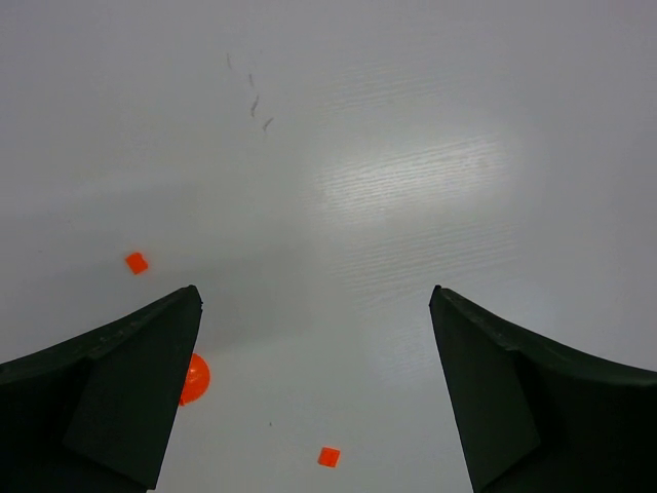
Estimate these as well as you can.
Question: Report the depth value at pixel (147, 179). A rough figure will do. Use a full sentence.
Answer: Pixel (147, 179) has a depth from the camera of 13 in.

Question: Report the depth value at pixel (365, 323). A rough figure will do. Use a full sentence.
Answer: Pixel (365, 323) has a depth from the camera of 14 in.

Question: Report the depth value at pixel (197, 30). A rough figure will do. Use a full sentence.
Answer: Pixel (197, 30) has a depth from the camera of 12 in.

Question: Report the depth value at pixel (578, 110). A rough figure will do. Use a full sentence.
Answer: Pixel (578, 110) has a depth from the camera of 14 in.

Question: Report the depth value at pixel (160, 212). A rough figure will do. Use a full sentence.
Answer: Pixel (160, 212) has a depth from the camera of 13 in.

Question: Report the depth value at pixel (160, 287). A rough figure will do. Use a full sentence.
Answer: Pixel (160, 287) has a depth from the camera of 13 in.

